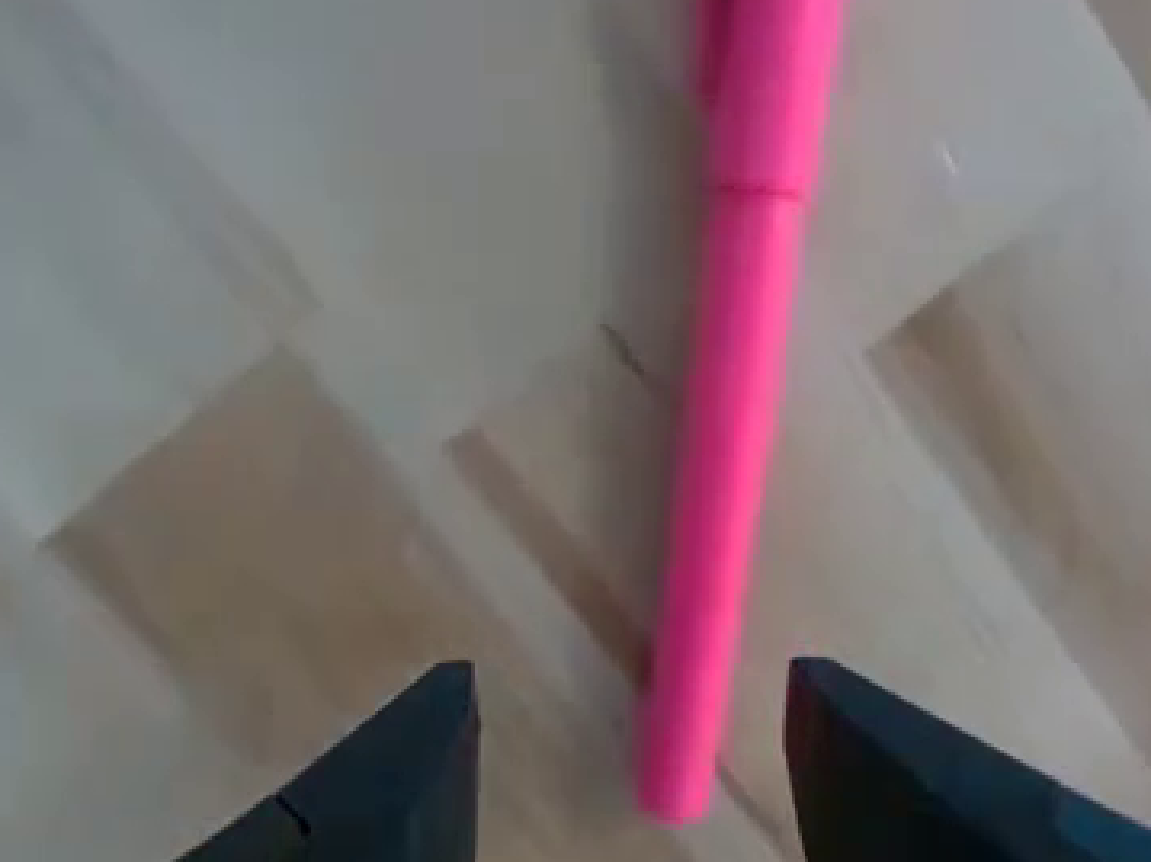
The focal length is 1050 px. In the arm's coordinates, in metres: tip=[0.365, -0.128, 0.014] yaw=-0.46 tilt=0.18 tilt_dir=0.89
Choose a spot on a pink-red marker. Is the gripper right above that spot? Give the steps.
Pink-red marker: at (739, 363)
Going straight down, the gripper lands at: (628, 647)
Error right in the picture ≈ 0.011 m
Error up in the picture ≈ 0.034 m
Picture right, in the arm's axes = (cos(yaw), sin(yaw)) = (cos(-0.46), sin(-0.46)) = (0.896, -0.444)
Picture up, in the arm's axes = (-sin(yaw), cos(yaw)) = (0.444, 0.896)
Move = error right × picture right + error up × picture up = 0.011 × (0.896, -0.444) + 0.034 × (0.444, 0.896) = (0.025, 0.026) m
New position = tip + move = (0.365, -0.128) + (0.025, 0.026) = (0.390, -0.102) m
Distance to move = √(0.025² + 0.026²) = 0.036 m
Lined up (within 0.02 m)? 0.036 ≥ 0.02, so no
